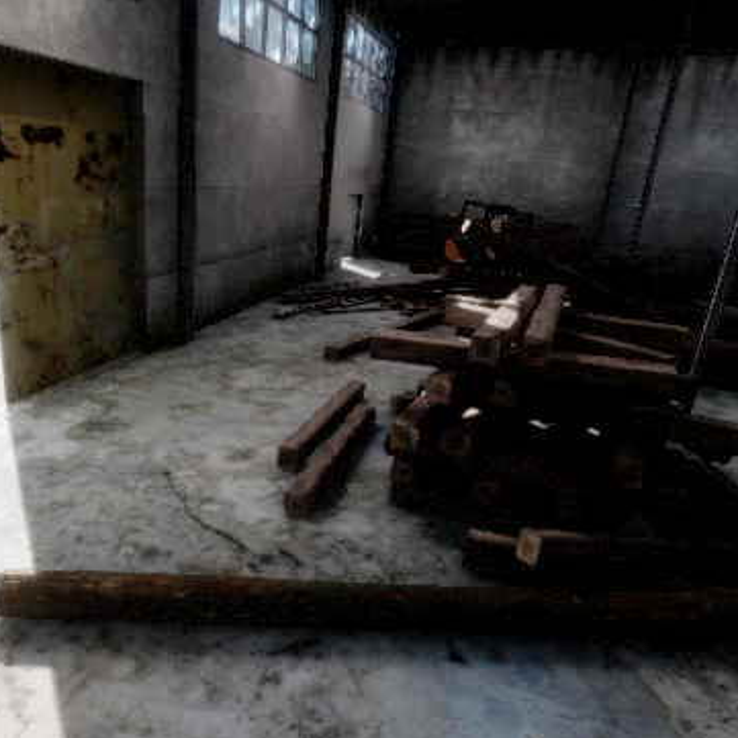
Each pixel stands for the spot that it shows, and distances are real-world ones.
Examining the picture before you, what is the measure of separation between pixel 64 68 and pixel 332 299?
28.0ft

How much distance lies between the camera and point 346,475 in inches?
270

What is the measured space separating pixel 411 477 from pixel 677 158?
70.3ft

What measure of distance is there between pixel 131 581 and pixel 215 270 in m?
8.84

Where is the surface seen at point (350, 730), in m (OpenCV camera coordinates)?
(-0.12, 2.10, 3.62)

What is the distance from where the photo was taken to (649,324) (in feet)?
24.5

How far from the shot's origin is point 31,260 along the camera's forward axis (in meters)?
7.68

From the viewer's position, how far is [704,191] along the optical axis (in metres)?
23.6

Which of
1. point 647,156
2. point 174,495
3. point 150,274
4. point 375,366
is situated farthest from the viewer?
point 647,156

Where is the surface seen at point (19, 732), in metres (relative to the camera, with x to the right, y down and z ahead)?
(-1.92, 2.00, 3.28)

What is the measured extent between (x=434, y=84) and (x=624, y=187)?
24.8 feet

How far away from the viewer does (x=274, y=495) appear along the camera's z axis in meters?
6.22

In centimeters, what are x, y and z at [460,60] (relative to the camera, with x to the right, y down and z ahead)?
(305, -1063, 2419)

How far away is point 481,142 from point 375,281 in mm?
8544

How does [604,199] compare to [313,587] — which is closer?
[313,587]

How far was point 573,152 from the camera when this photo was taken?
24172 mm

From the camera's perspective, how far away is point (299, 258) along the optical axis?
1716 cm

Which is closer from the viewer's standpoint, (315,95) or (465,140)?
(315,95)

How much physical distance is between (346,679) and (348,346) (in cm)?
756

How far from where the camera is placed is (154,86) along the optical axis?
9431mm

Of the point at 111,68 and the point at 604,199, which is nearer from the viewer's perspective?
the point at 111,68

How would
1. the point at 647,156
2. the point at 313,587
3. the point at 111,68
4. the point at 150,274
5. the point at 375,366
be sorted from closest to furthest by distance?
the point at 313,587 → the point at 111,68 → the point at 150,274 → the point at 375,366 → the point at 647,156

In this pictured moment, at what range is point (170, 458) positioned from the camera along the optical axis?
22.1 ft
